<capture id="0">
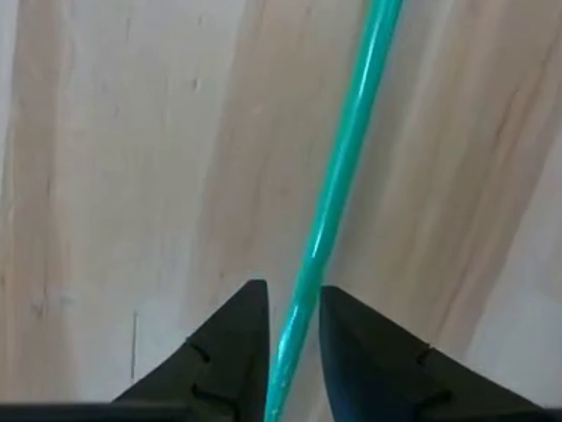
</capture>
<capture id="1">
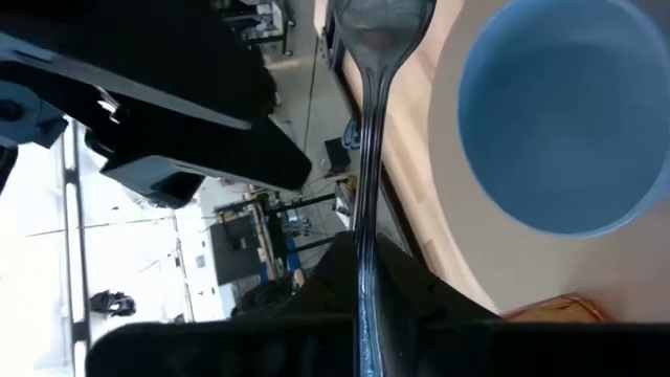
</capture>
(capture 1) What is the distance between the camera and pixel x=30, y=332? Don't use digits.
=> two hundred fifty-three centimetres
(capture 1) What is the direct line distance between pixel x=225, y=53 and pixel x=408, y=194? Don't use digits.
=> fifty-one centimetres
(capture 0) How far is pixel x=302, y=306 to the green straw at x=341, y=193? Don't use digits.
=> three centimetres
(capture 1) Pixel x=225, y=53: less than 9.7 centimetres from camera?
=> yes
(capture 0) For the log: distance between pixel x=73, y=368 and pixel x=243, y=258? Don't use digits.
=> five centimetres
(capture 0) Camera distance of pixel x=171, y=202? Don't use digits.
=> eleven centimetres
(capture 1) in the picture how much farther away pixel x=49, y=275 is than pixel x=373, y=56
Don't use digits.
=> two hundred fifty-five centimetres
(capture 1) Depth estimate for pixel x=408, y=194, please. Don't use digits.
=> fifty-six centimetres
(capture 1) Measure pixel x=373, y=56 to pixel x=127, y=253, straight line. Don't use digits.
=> four hundred fifty-six centimetres
